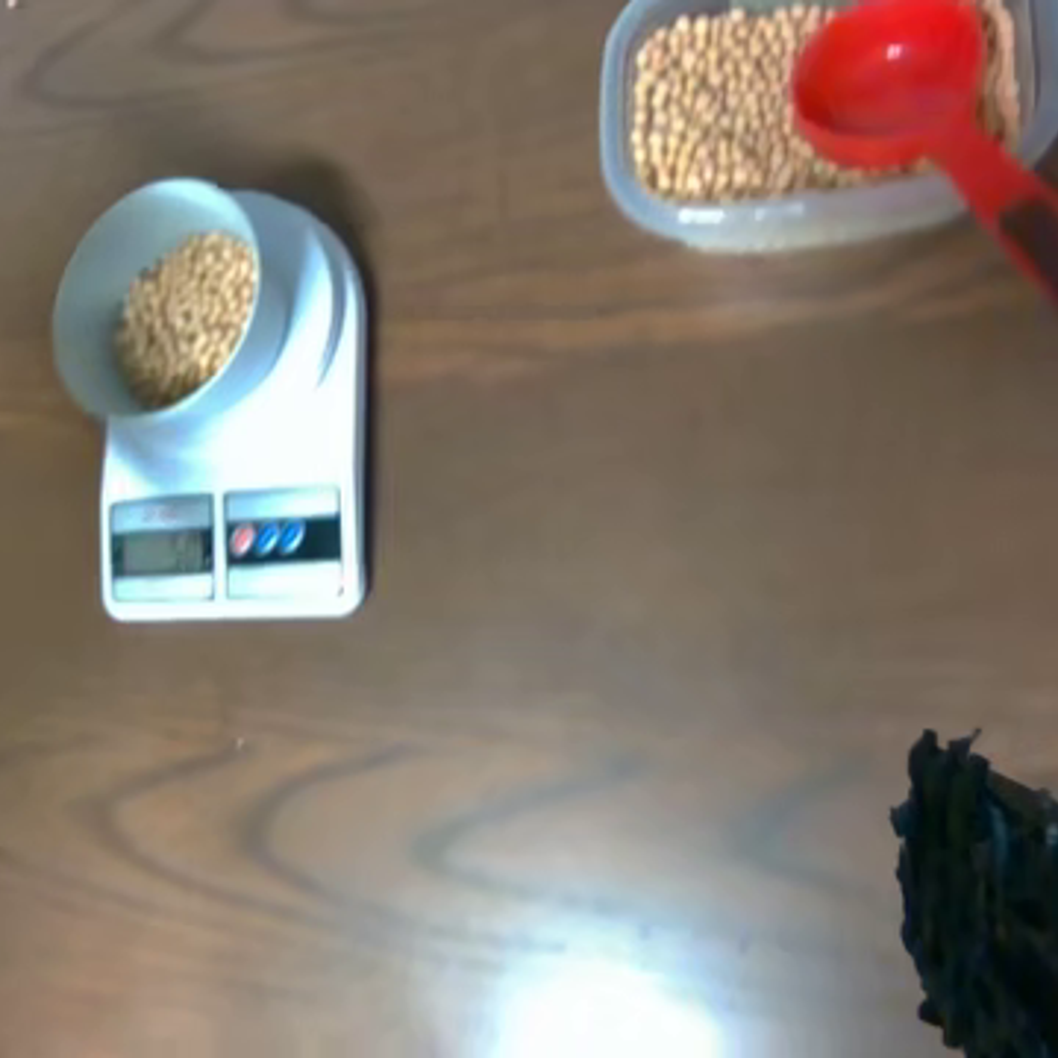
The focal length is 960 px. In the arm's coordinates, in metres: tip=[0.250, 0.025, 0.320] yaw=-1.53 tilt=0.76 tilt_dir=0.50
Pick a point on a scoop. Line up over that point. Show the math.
Scoop: pixel (891, 63)
Where the gripper would land: (710, 783)
Error right in the picture ≈ 0.090 m
Error up in the picture ≈ 0.267 m
Picture right, in the arm's axes = (cos(yaw), sin(yaw)) = (cos(-1.53), sin(-1.53)) = (0.041, -0.999)
Picture up, in the arm's axes = (-sin(yaw), cos(yaw)) = (0.999, 0.041)
Move = error right * picture right + error up * picture up = 0.090 * (0.041, -0.999) + 0.267 * (0.999, 0.041) = (0.270, -0.079) m
New position = tip + move = (0.250, 0.025) + (0.270, -0.079) = (0.520, -0.054) m
Length of the move = sqrt(0.270^2 + (-0.079)^2) = 0.281 m
Already lined up (within 0.02 m)? 0.281 >= 0.02, so no
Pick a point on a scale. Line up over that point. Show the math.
Scale: pixel (233, 527)
Where the gripper would land: (710, 783)
Error right in the picture ≈ -0.221 m
Error up in the picture ≈ 0.121 m
Picture right, in the arm's axes = (cos(yaw), sin(yaw)) = (cos(-1.53), sin(-1.53)) = (0.041, -0.999)
Picture up, in the arm's axes = (-sin(yaw), cos(yaw)) = (0.999, 0.041)
Move = error right * picture right + error up * picture up = -0.221 * (0.041, -0.999) + 0.121 * (0.999, 0.041) = (0.112, 0.226) m
New position = tip + move = (0.250, 0.025) + (0.112, 0.226) = (0.362, 0.251) m
Length of the move = sqrt(0.112^2 + 0.226^2) = 0.252 m
Already lined up (within 0.02 m)? 0.252 >= 0.02, so no
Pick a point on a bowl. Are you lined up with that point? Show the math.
Bowl: pixel (174, 210)
Where the gripper would land: (710, 783)
Error right in the picture ≈ -0.226 m
Error up in the picture ≈ 0.268 m
Picture right, in the arm's axes = (cos(yaw), sin(yaw)) = (cos(-1.53), sin(-1.53)) = (0.041, -0.999)
Picture up, in the arm's axes = (-sin(yaw), cos(yaw)) = (0.999, 0.041)
Move = error right * picture right + error up * picture up = -0.226 * (0.041, -0.999) + 0.268 * (0.999, 0.041) = (0.258, 0.237) m
New position = tip + move = (0.250, 0.025) + (0.258, 0.237) = (0.508, 0.262) m
Length of the move = sqrt(0.258^2 + 0.237^2) = 0.350 m
Lined up (within 0.02 m)? 0.350 >= 0.02, so no
